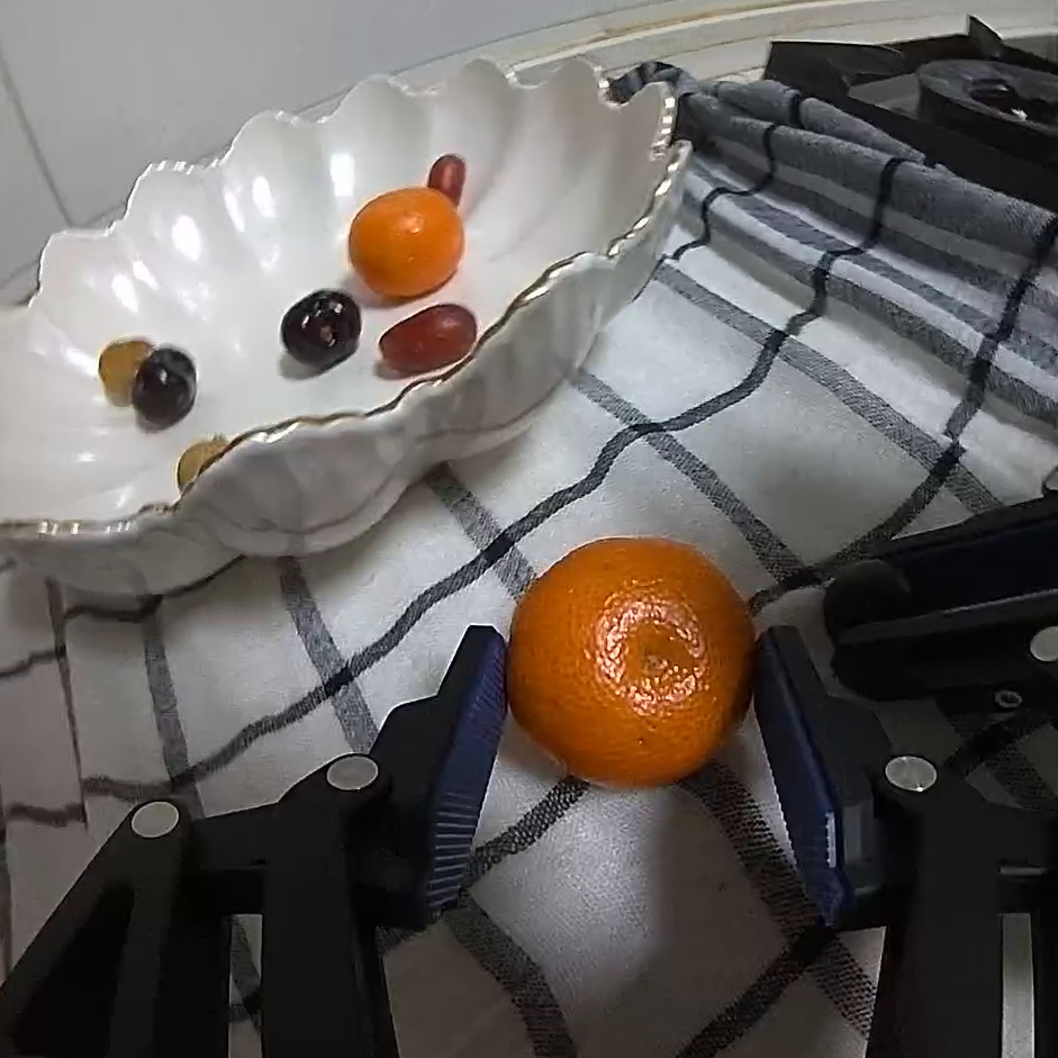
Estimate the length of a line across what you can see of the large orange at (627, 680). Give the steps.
Physical size ≈ 4.5 cm
Edge pixels: (618, 788), (641, 536)
Size in the image = √((641 − 618)² + (788 − 536)²) = 253 px
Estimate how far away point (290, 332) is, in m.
0.21
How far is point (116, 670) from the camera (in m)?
0.15
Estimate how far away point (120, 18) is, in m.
0.21
